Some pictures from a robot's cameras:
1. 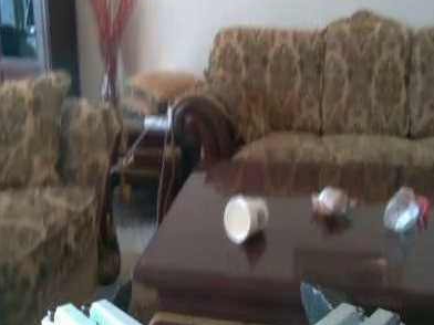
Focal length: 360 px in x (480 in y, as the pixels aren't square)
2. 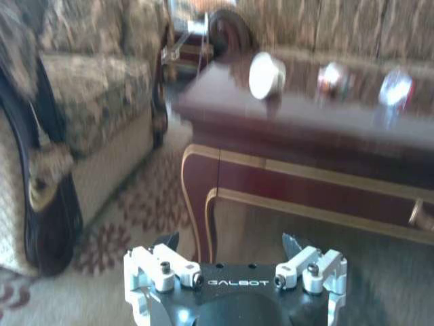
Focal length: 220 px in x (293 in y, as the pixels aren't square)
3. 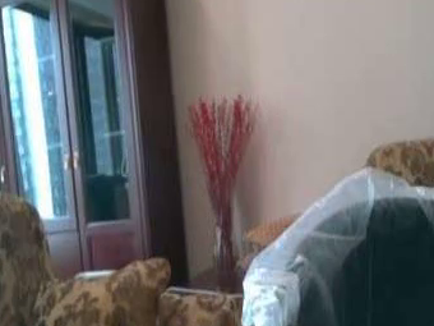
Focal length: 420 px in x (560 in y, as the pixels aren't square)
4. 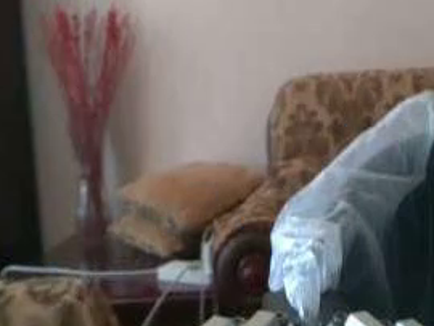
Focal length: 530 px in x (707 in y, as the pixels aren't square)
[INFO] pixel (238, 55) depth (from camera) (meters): 2.26
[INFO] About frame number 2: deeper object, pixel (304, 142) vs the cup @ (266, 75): cup @ (266, 75)
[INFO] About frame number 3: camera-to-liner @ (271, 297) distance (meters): 0.19
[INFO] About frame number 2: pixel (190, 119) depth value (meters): 0.53
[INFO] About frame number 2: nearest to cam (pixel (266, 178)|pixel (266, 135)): pixel (266, 135)
